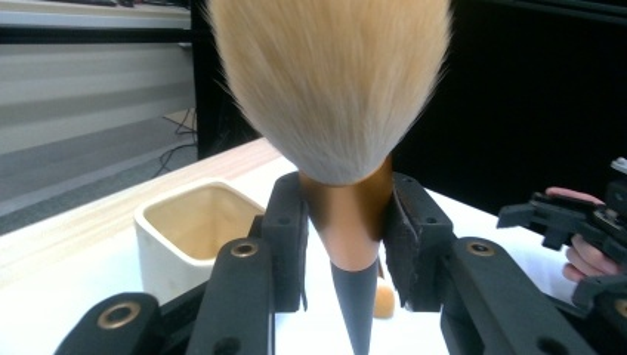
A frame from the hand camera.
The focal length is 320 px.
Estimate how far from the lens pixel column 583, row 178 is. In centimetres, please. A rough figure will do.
About 92 cm.
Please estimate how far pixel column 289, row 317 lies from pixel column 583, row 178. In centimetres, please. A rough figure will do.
About 102 cm.
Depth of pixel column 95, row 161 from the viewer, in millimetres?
About 1569 mm.
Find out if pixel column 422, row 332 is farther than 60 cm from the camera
No.
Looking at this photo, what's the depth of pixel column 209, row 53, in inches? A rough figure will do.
About 48 in.
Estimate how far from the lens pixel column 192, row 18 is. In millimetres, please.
About 1157 mm.
